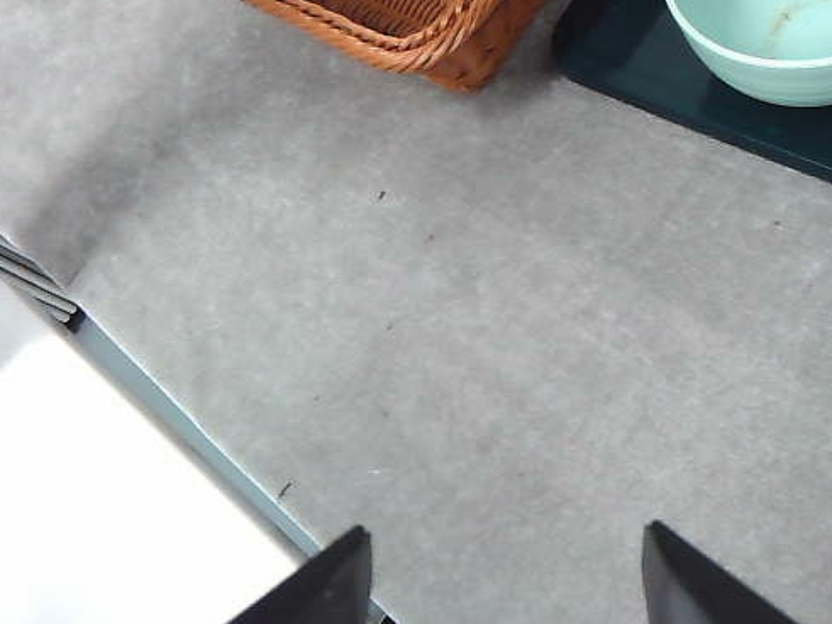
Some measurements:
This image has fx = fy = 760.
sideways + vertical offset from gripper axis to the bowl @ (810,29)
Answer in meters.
right 0.133 meters, then up 0.088 meters
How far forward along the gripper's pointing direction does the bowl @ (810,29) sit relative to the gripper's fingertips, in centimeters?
26.0 centimeters
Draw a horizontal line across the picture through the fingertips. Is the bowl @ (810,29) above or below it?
above
